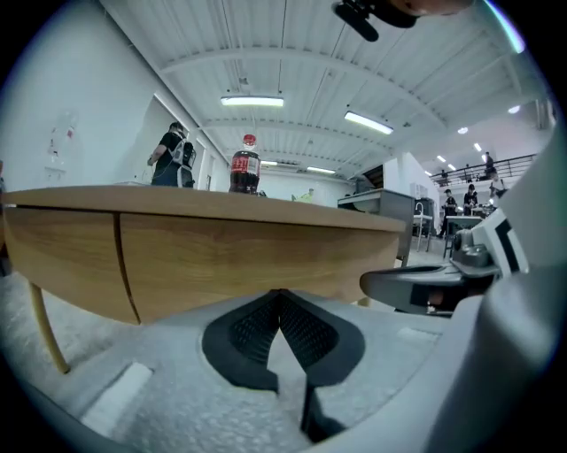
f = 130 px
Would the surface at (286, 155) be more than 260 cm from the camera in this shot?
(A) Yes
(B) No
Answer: A
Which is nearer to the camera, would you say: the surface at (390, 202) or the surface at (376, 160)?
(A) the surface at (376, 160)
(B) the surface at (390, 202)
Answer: B
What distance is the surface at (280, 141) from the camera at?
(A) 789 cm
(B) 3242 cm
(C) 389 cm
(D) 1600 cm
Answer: C
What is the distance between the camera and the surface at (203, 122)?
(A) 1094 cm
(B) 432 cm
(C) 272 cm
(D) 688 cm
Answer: C
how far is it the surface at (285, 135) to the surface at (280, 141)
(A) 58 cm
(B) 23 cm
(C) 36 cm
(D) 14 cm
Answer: C
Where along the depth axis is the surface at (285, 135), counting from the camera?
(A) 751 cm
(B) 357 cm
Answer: B
